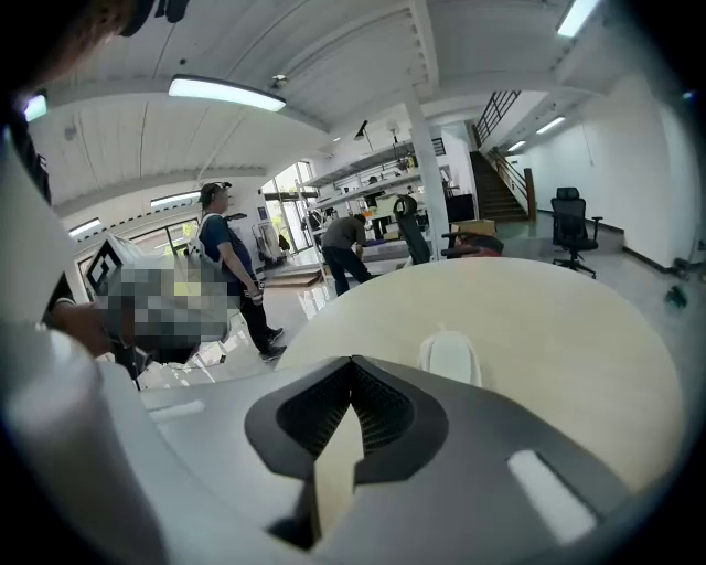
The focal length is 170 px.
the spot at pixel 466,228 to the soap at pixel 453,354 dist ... 300 centimetres
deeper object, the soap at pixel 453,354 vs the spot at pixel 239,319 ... The spot at pixel 239,319
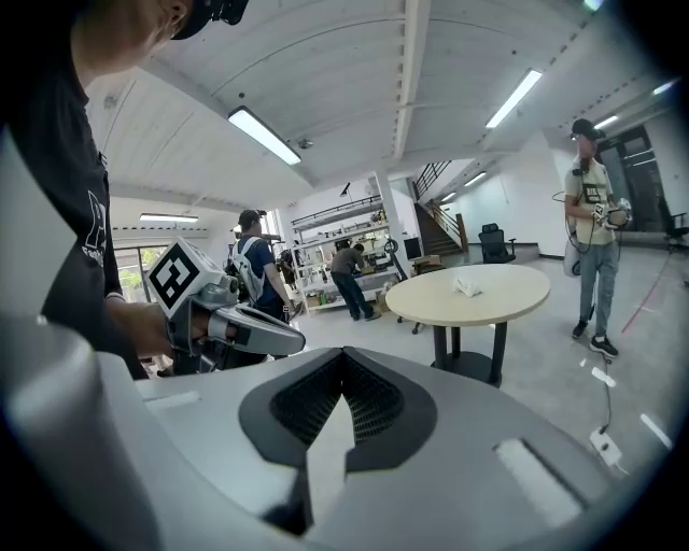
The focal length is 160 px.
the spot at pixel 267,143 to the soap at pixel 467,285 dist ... 237 centimetres
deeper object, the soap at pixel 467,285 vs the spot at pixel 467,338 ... The spot at pixel 467,338
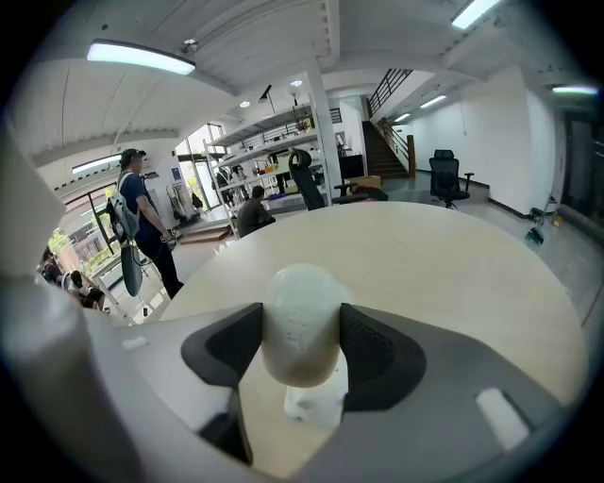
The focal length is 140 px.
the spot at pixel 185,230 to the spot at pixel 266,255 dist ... 545 centimetres
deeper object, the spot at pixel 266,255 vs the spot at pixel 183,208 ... The spot at pixel 183,208
